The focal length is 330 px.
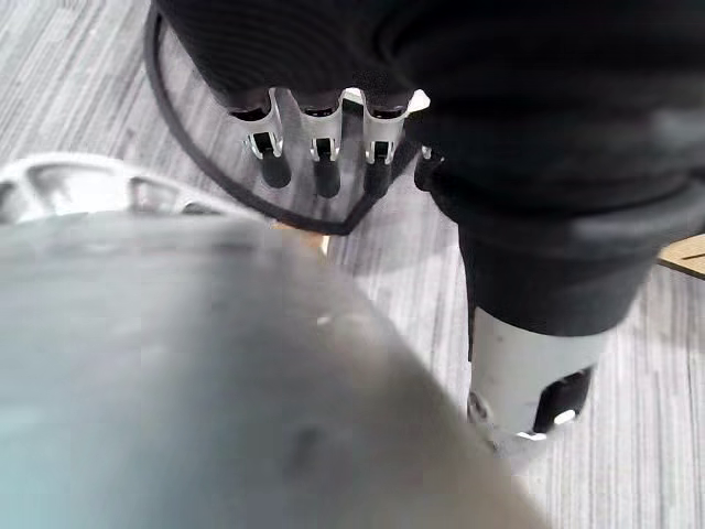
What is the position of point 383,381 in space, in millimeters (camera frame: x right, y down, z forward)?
(9, 42, 132)

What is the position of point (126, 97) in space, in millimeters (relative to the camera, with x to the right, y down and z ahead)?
(-416, -313, 588)

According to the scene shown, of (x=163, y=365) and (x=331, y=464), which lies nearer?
(x=331, y=464)

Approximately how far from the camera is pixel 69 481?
80mm

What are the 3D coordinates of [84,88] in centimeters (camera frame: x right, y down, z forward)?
(-48.2, -32.3, 57.6)

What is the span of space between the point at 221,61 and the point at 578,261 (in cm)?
9.3

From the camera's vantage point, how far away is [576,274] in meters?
0.060

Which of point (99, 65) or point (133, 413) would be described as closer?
point (133, 413)

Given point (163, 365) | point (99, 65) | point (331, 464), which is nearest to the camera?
point (331, 464)

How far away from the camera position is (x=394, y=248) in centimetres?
63.5

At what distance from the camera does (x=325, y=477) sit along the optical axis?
0.086 meters

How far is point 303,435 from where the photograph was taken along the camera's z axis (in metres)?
0.097

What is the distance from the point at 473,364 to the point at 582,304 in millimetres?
33

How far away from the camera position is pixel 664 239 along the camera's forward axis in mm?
55

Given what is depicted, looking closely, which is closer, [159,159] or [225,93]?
[225,93]

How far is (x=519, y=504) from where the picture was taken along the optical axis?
9.0cm

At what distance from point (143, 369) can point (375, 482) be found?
84mm

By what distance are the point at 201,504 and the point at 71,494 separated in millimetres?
30

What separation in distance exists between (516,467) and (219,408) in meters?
0.088

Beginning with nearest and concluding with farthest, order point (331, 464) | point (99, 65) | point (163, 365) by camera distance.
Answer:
point (331, 464) < point (163, 365) < point (99, 65)

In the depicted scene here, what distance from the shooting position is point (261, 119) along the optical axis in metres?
0.133

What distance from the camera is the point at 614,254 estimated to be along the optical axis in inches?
2.19
